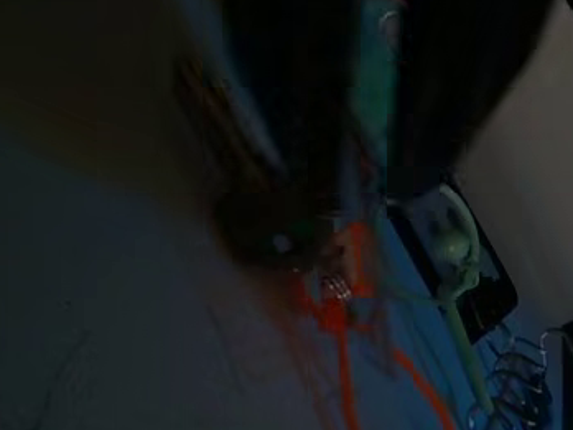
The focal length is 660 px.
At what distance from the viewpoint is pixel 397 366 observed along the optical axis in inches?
5.87

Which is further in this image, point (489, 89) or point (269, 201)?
point (269, 201)

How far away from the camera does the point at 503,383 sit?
237 mm

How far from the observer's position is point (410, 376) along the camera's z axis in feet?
0.506

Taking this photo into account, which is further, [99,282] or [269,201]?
[269,201]

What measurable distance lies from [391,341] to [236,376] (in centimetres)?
7.1

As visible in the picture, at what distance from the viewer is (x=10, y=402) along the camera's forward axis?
61mm

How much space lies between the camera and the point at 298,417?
0.328ft

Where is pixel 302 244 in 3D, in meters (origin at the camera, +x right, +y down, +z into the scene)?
(0.003, 0.005, 0.112)

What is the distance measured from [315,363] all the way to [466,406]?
0.297 feet

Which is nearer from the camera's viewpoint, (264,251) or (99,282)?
(99,282)

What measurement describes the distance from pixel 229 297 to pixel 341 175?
2.5 centimetres

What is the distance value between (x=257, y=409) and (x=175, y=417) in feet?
0.058

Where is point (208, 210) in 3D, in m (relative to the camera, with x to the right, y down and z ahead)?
(-0.012, -0.001, 0.104)

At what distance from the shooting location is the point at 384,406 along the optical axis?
0.426 ft

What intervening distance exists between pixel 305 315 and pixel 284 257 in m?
0.013

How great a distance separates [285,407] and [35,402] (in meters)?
0.044

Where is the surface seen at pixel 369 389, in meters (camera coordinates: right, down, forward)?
(0.017, 0.035, 0.128)

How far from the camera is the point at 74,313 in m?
0.072

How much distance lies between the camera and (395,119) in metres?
0.083

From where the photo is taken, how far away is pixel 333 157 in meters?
0.088
